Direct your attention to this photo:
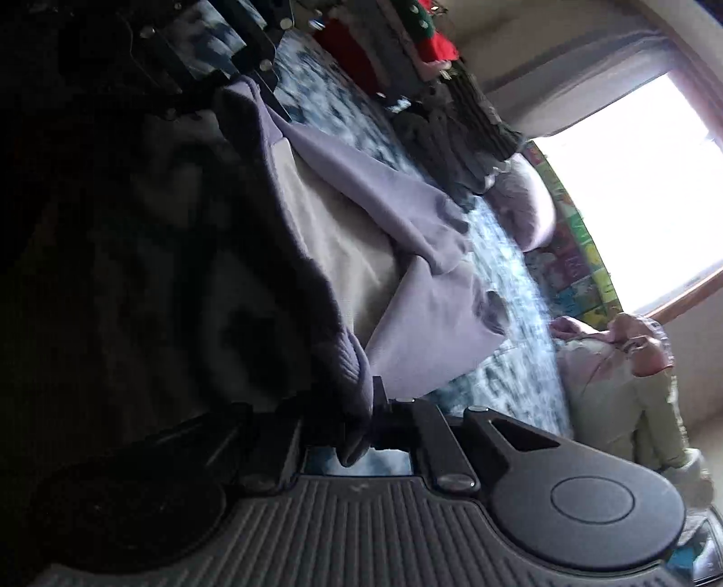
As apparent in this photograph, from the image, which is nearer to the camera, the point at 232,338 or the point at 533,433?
the point at 533,433

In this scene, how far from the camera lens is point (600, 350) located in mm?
891

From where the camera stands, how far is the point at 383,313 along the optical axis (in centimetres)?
20.2

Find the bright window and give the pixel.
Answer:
(633, 180)

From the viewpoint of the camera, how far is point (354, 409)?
0.10 meters

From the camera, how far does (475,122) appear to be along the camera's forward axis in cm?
51.9

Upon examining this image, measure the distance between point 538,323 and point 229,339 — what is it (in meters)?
0.99

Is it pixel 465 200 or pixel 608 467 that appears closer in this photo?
pixel 608 467

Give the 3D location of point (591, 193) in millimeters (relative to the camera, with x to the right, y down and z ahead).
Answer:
(1348, -645, 1520)

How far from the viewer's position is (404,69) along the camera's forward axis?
1.672 feet

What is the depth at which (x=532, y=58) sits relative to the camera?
1473mm

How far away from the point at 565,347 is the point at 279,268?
1.19 meters

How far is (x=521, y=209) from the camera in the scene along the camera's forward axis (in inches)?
49.23

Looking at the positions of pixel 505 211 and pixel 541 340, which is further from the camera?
pixel 505 211

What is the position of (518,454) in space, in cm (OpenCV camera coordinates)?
(3.5, 3.2, 6.1)

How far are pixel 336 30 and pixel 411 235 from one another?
0.51m

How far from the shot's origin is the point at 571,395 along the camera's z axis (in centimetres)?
87.0

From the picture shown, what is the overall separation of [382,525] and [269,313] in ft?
0.44
